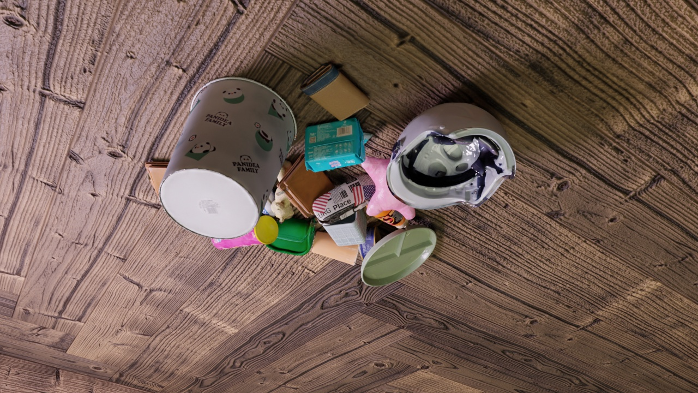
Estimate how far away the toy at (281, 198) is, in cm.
118.4
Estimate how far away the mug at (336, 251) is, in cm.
136.8
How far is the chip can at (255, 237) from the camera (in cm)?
130.5
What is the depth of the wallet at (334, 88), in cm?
98.3
